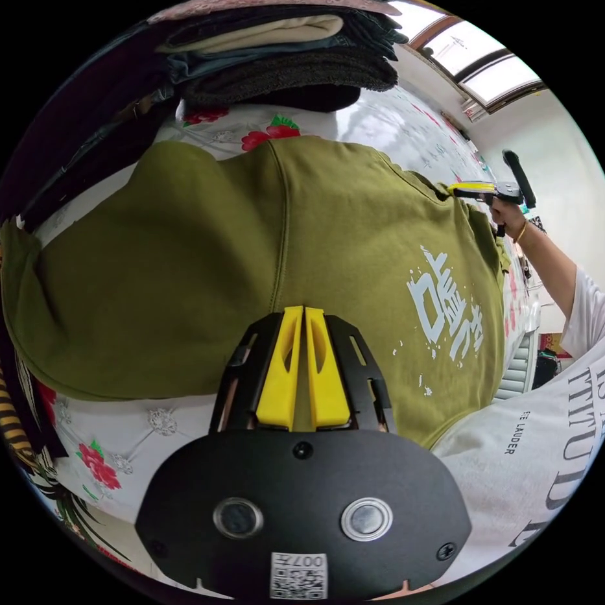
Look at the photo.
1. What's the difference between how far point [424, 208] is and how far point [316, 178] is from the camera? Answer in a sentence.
Along the optical axis, point [424, 208] is offset behind point [316, 178] by 0.057 m.
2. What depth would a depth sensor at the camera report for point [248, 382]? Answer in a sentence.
The camera sees point [248, 382] at a depth of 0.072 m.
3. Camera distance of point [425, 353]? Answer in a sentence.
Point [425, 353] sits 0.207 m from the camera.
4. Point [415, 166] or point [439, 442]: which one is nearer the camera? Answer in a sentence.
Weighing point [415, 166] against point [439, 442] for camera distance, the nearer is point [439, 442].
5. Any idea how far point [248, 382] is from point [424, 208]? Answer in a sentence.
The distance separating point [248, 382] and point [424, 208] is roughly 0.334 m.
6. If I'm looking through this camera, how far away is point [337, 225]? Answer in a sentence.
Point [337, 225] appears at a camera distance of 0.182 m.
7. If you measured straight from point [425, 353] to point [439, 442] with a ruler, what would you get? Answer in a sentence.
The distance of point [425, 353] from point [439, 442] is about 0.177 m.
